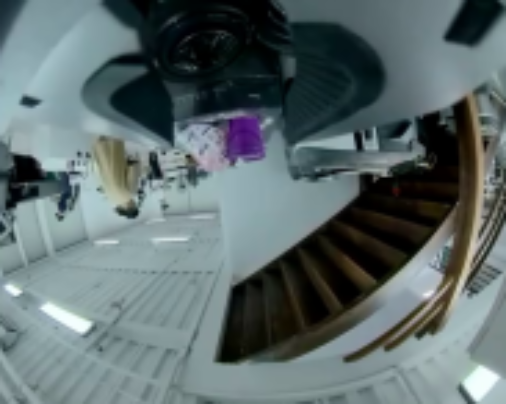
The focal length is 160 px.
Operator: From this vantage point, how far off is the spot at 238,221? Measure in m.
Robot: about 2.13m
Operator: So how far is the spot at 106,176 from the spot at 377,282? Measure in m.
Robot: about 2.47m
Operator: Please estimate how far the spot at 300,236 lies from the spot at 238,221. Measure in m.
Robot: about 0.83m
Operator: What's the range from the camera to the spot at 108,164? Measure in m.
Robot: about 1.32m
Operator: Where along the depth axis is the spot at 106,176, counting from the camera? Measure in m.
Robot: about 1.33m
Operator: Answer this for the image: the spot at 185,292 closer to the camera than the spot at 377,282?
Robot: no
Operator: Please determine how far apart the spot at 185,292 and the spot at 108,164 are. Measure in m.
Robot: about 2.04m
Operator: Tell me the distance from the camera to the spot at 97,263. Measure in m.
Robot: about 2.92m
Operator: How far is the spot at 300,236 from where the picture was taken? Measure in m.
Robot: about 2.08m
